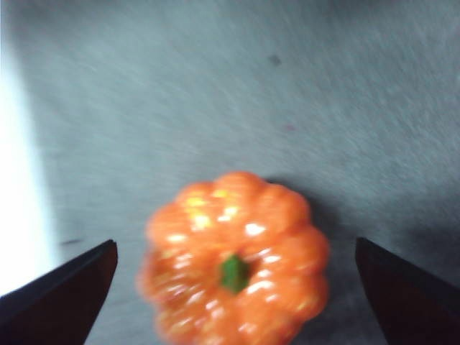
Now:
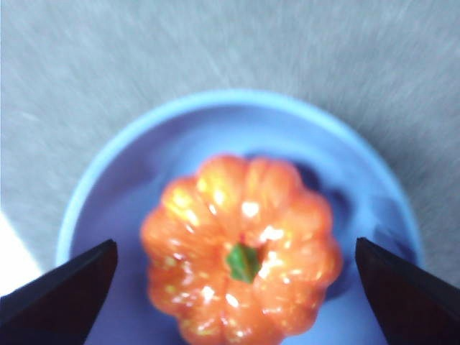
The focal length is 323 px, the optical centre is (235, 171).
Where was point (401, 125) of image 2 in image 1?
out of view
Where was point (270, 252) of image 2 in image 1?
moved
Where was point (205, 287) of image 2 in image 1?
moved
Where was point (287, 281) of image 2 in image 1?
moved
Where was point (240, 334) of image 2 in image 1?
moved
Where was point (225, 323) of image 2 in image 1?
moved
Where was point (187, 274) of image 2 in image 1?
moved
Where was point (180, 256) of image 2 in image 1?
moved
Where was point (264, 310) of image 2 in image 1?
moved
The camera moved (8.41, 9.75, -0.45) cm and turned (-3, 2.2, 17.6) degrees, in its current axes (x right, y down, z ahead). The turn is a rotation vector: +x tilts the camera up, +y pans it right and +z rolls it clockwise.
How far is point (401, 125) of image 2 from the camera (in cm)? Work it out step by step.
In image 1: out of view, so can't triangulate
Depth ≈ 17.0 cm
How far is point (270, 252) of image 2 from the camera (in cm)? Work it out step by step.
In image 1: it moved, so can't triangulate
Depth ≈ 11.5 cm
